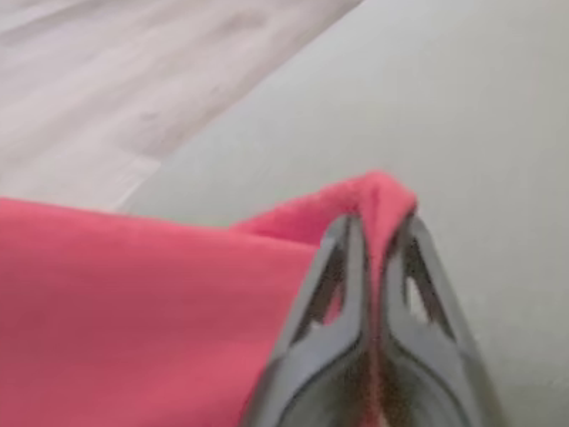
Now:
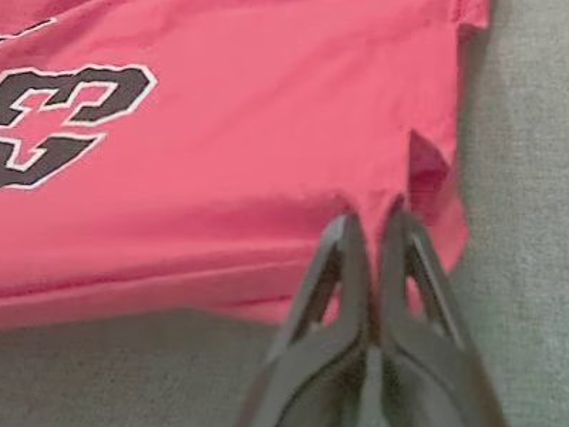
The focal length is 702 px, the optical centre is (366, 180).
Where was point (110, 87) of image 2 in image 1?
out of view
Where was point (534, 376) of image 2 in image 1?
out of view
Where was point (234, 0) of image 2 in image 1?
out of view
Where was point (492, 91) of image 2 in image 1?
out of view
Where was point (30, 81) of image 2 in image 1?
out of view
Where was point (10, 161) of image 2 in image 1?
out of view
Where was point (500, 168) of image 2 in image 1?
out of view
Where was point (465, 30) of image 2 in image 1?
out of view
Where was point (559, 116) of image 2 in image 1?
out of view
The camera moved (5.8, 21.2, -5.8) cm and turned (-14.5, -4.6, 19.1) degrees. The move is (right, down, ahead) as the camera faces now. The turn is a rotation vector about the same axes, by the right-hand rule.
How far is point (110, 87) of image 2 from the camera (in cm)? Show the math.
In image 1: out of view, so can't triangulate
Estimated depth ≈ 28.8 cm
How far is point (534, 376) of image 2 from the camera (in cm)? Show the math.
In image 1: out of view, so can't triangulate
Estimated depth ≈ 18.2 cm
